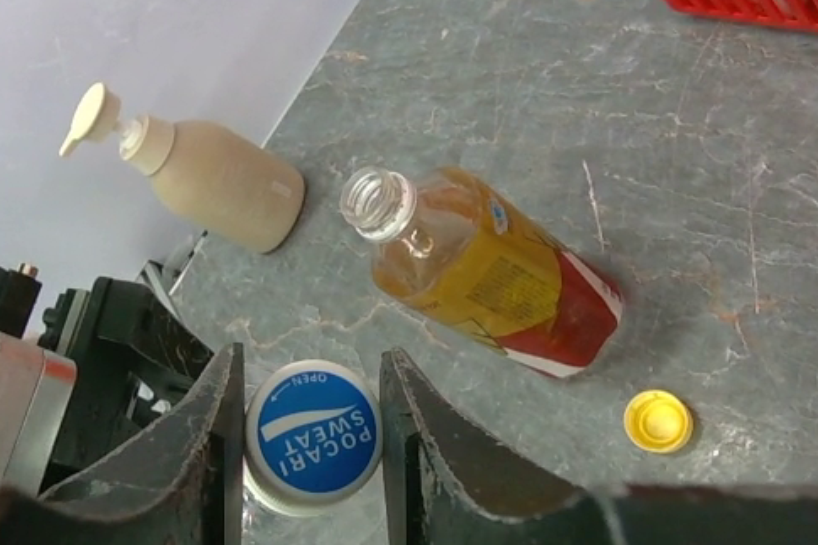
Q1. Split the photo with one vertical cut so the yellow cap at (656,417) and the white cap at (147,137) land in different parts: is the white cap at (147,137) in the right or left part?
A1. left

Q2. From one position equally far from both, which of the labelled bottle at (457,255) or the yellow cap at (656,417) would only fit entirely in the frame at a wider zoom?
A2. the labelled bottle

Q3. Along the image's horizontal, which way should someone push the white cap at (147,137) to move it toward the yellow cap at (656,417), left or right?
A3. right

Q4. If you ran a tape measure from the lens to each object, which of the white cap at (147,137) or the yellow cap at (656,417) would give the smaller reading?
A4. the yellow cap

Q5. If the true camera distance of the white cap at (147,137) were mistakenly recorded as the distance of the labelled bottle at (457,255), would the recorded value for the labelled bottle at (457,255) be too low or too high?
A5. too high

